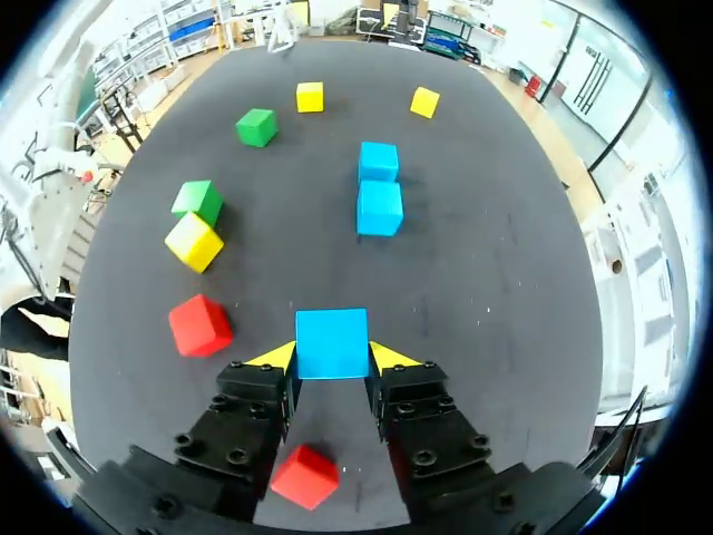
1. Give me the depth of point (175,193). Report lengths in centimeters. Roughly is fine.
20 cm
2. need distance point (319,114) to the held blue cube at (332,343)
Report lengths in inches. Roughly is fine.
10 in
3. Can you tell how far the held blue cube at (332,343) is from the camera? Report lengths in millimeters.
98 mm
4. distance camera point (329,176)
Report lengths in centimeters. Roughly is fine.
20 cm
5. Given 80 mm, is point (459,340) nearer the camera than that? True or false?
false
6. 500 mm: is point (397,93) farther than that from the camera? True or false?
false
